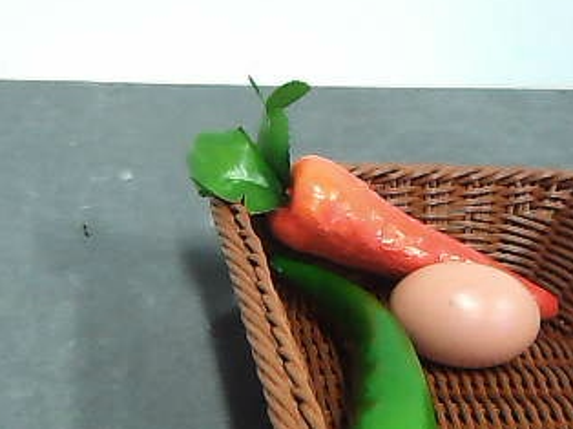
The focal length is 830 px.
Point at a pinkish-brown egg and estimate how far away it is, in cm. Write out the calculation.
Location: (469, 314)
Opposite edges: (395, 314), (539, 314)
Span in pixels = 539 − 395 = 144 px
Physical span ≈ 5.8 cm
Distance = focal length × physical span / span in pixels = 830 × 5.8 / 144 = 33.4 cm
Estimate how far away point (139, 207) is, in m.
0.501
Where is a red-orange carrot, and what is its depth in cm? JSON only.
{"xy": [336, 218], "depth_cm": 35.6}
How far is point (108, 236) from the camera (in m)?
0.466
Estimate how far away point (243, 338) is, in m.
0.386
